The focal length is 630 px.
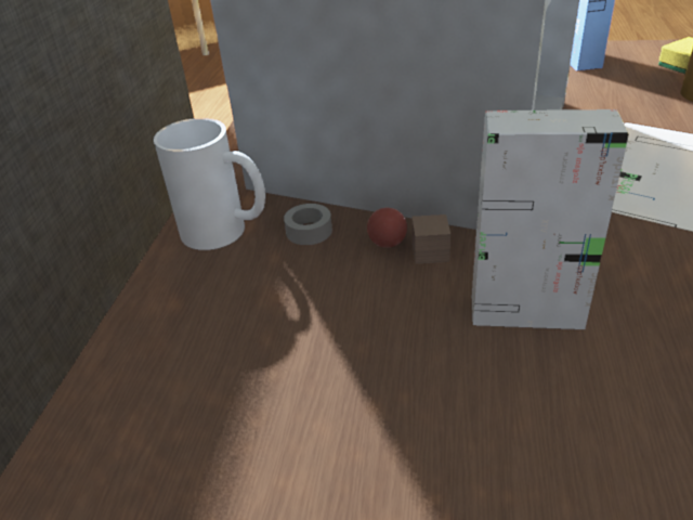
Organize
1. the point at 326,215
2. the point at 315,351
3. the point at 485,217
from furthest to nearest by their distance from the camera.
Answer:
the point at 326,215, the point at 315,351, the point at 485,217

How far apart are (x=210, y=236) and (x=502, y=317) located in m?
0.301

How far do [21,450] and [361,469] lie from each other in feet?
0.832

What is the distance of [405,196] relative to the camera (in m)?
0.662

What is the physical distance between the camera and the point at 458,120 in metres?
0.587

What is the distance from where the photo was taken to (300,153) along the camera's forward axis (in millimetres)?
682

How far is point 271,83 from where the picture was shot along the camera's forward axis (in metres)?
0.645

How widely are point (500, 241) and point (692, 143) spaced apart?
1.387 feet

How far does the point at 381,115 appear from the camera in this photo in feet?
2.020

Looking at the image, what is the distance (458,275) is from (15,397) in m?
0.555

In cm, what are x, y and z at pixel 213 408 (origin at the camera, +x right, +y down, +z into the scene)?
(-10.2, 11.5, 48.7)

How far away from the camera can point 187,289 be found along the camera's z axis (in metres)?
0.604

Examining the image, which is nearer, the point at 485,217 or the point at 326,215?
the point at 485,217

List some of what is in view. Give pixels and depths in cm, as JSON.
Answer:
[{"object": "ball", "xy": [387, 228], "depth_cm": 60.9}, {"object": "mug", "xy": [205, 182], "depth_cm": 60.8}, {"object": "box", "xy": [544, 215], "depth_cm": 46.5}]

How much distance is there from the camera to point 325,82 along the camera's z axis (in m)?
0.619

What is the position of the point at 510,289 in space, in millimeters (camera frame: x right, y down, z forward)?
(132, 24, 512)

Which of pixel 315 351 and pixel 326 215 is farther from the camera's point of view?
pixel 326 215

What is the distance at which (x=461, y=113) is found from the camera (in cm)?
58.2
